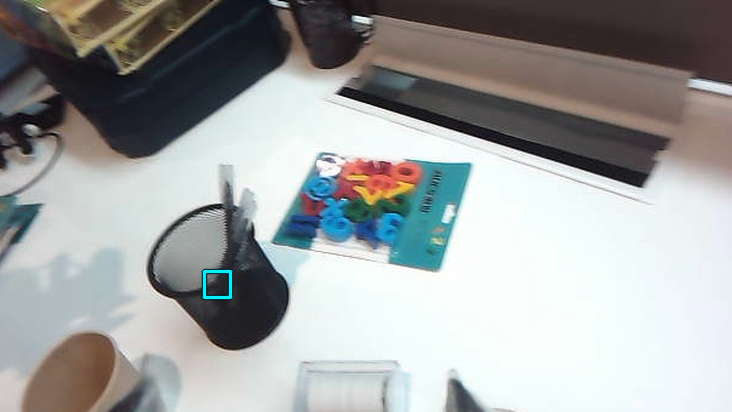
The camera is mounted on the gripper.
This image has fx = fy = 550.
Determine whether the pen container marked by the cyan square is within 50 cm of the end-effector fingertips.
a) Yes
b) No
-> a
